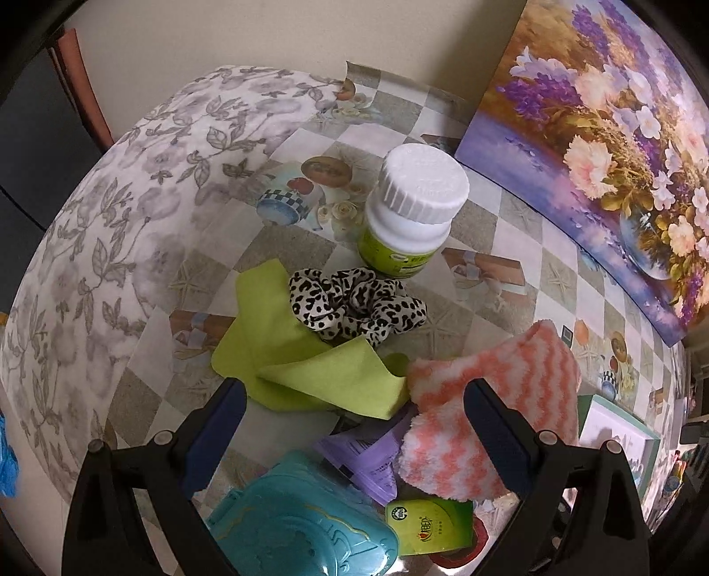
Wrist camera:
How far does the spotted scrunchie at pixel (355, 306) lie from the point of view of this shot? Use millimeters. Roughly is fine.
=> Around 182 millimeters.
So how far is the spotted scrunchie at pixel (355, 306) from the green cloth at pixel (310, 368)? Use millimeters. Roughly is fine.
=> They're about 53 millimeters apart.
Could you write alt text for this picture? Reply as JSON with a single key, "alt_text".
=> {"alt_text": "A cluttered table with a patterned covering, holding a bottle, cloths, a scrunchie and other small items beside a floral painting, with gripper fingers in the foreground."}
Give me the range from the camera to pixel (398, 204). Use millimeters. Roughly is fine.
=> I'd say 133 millimeters.
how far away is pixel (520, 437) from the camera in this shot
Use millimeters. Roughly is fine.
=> Roughly 67 millimeters from the viewpoint.
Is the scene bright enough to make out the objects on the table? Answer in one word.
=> Yes
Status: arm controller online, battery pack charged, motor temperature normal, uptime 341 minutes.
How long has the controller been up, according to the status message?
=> 341 minutes
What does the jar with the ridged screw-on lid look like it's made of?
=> White plastic
